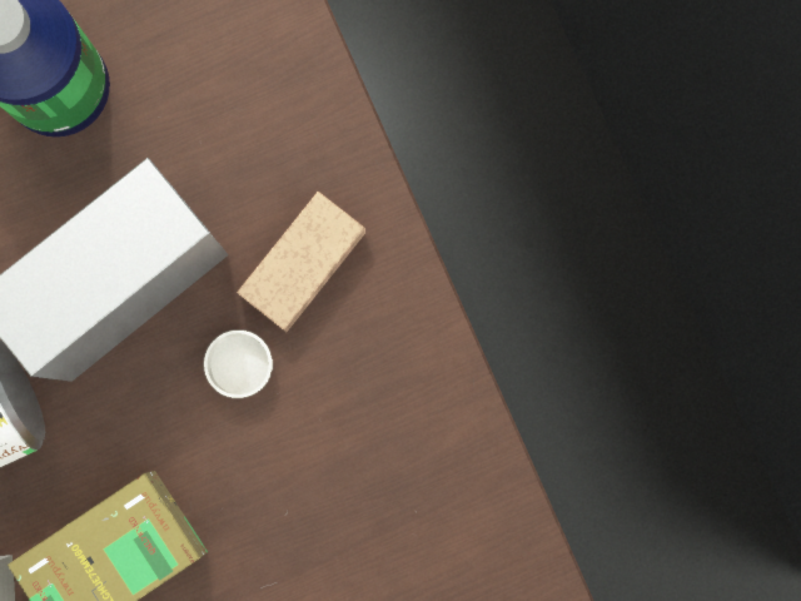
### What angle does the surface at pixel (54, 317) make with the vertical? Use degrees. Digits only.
90

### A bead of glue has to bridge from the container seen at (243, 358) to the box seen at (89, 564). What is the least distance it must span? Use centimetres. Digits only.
6.2

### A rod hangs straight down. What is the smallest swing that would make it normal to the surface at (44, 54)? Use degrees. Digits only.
53

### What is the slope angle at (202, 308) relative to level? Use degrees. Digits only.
0

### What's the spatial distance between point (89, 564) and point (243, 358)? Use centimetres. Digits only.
15.1

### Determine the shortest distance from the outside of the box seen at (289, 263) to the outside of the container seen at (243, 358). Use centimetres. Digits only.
1.3

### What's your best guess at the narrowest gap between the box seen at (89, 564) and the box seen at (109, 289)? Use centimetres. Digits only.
7.4

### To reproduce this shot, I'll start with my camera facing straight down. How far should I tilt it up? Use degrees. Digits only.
6

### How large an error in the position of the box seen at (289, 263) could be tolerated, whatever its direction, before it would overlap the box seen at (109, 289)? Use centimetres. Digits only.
2.2

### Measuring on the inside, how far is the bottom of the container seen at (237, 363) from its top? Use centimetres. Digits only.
1.4

